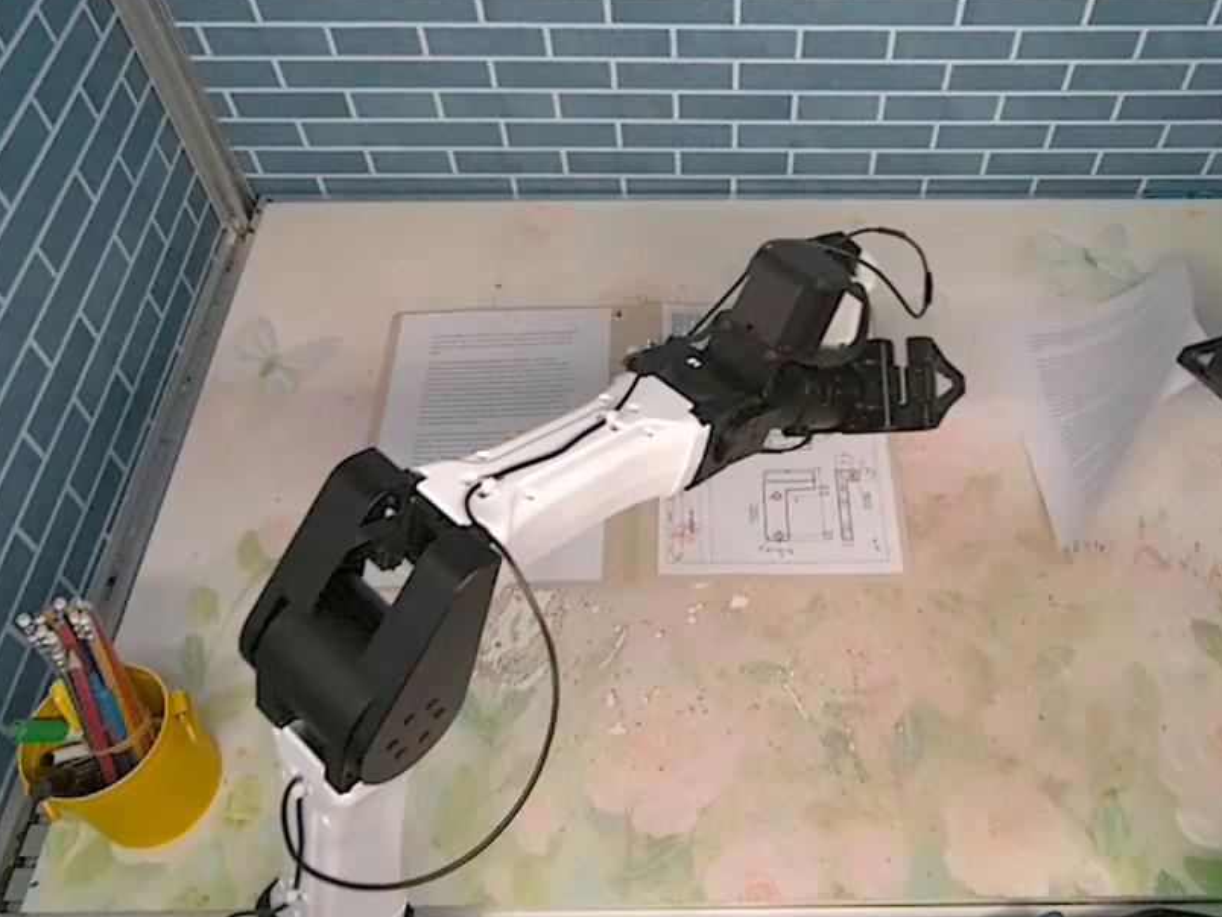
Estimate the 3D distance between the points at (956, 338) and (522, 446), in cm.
65.8
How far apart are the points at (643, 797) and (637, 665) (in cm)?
10.1
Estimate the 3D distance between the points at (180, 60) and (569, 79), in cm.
38.6
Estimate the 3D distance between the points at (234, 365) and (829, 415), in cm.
64.2
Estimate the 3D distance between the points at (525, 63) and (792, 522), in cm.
53.5
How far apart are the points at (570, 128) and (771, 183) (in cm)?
23.4
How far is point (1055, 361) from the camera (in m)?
1.092
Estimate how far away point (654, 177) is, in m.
1.262
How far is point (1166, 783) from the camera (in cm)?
85.0
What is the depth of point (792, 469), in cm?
101.2
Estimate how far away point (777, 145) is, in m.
1.229
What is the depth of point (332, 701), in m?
0.497
